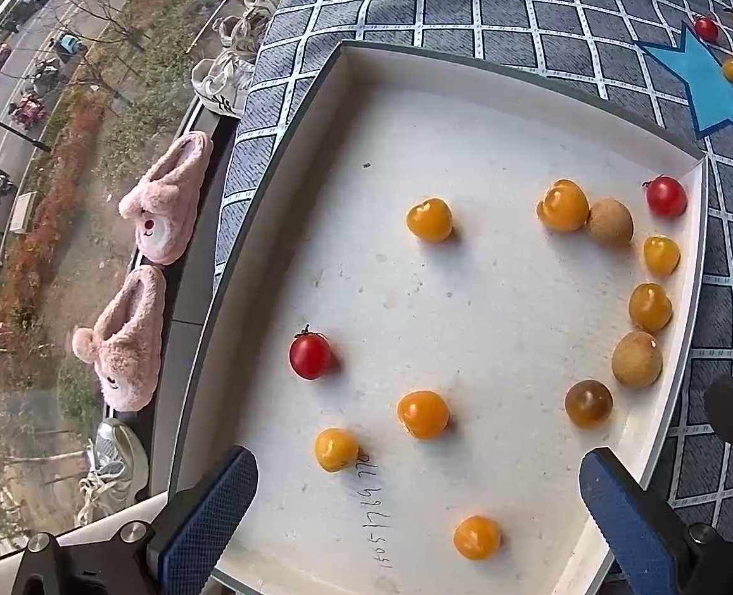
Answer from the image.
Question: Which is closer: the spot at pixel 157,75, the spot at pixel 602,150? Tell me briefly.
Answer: Closer: the spot at pixel 602,150

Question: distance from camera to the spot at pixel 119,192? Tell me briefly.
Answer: 126.8cm.

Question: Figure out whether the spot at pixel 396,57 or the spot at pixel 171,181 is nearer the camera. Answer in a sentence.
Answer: The spot at pixel 396,57 is the nearer one.

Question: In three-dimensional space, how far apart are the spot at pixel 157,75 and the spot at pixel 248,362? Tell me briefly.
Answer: About 184.8cm, straight-line.

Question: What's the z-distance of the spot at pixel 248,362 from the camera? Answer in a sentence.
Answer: The depth is 19.7cm.

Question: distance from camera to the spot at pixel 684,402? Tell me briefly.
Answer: About 15.2cm.

